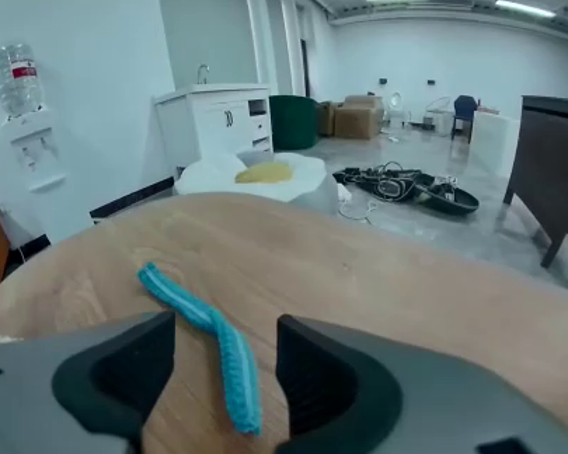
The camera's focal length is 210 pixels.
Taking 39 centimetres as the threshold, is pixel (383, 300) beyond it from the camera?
No.
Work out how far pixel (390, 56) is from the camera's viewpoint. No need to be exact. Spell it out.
Three hundred seventy-one centimetres.
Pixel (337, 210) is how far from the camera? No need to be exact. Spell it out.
One hundred seventeen centimetres.
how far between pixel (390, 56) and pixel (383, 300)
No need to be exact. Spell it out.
Five hundred fifty-eight centimetres.
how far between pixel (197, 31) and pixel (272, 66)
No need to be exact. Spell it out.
One hundred twenty-five centimetres.
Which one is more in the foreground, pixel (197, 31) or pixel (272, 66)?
Pixel (197, 31).
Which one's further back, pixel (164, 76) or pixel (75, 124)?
Pixel (164, 76).
